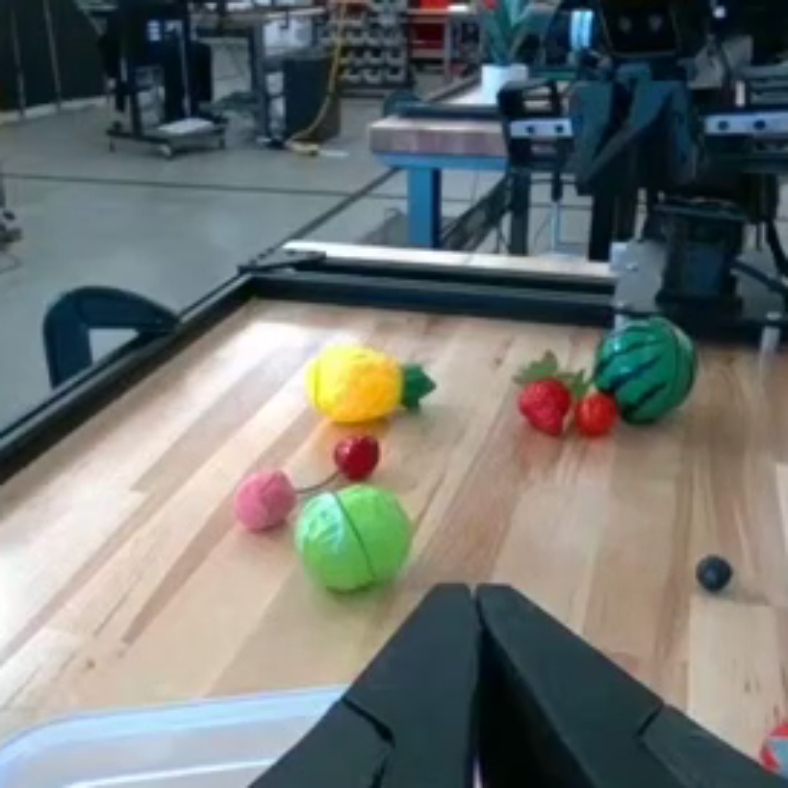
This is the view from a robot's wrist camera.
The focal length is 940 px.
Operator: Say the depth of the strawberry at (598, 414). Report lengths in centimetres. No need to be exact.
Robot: 54 cm
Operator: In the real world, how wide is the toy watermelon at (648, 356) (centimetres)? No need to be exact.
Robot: 6 cm
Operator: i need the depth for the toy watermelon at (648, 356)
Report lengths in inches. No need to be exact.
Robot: 21 in
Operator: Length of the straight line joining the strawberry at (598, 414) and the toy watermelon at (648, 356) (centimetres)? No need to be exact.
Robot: 5 cm
